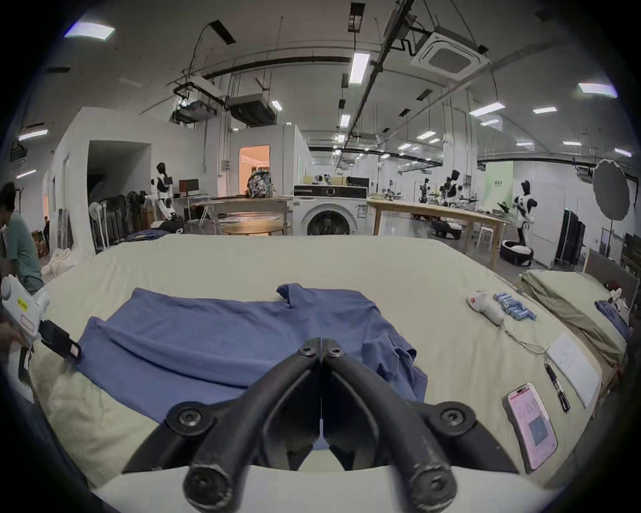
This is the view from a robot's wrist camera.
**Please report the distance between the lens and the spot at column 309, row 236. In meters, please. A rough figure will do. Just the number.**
1.00

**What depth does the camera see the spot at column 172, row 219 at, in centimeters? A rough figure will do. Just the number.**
300

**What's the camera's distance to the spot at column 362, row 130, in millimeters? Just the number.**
7661

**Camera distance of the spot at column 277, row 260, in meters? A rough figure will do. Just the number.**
0.67

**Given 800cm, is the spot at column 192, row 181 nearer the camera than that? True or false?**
true

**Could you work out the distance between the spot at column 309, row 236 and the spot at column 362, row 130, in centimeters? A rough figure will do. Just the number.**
914

